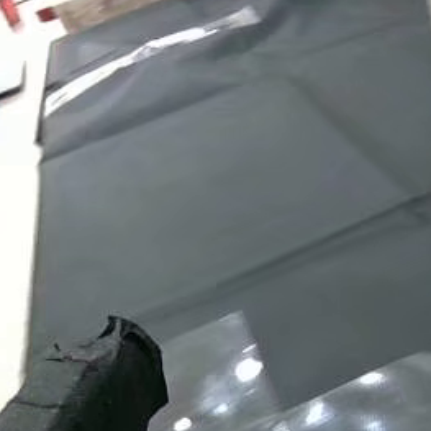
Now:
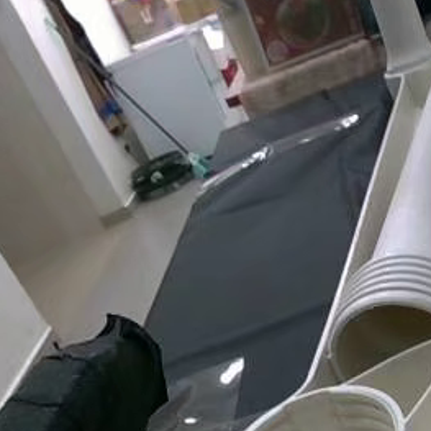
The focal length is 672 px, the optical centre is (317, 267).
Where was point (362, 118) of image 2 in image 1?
[265, 13]
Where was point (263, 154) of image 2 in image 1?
[129, 60]
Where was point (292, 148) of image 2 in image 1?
[176, 49]
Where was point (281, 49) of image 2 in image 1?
out of view
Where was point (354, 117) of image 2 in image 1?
[250, 12]
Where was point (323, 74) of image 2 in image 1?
out of view
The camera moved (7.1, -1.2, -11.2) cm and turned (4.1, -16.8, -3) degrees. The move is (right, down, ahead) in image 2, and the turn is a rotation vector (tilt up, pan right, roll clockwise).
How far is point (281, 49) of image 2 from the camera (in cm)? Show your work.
Match in image 1: out of view, so can't triangulate
Depth ~ 113.1 cm
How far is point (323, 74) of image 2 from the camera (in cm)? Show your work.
Match in image 1: out of view, so can't triangulate
Depth ~ 110.2 cm
